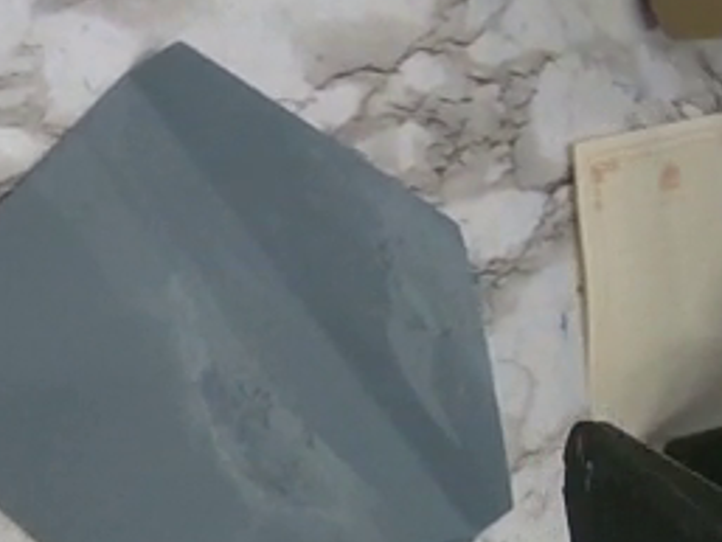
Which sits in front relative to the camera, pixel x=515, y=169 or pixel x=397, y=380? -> pixel x=397, y=380
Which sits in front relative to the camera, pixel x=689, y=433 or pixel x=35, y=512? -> pixel x=35, y=512
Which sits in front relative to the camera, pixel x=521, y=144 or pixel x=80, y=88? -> pixel x=80, y=88
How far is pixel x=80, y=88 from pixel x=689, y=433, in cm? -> The distance is about 31.0 centimetres.
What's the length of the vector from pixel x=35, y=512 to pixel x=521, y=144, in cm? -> ~23.3 centimetres
